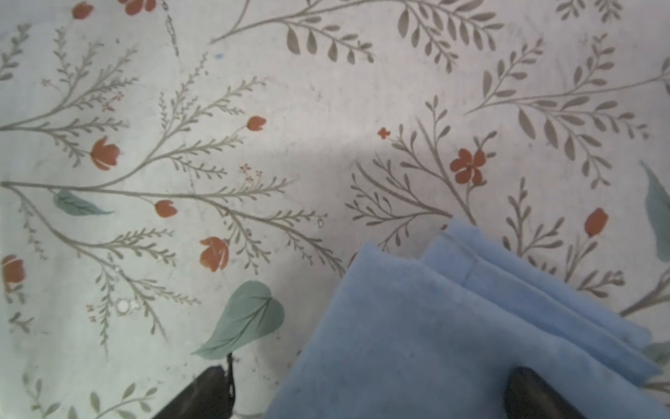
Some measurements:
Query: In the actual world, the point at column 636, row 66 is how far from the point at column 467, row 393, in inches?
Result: approximately 5 in
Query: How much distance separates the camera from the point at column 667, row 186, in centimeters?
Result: approximately 10 cm
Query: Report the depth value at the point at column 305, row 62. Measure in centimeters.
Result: approximately 12 cm
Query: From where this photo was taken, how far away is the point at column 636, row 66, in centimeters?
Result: approximately 10 cm
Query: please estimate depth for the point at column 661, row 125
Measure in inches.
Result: approximately 4 in
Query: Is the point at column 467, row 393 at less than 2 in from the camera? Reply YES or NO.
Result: NO
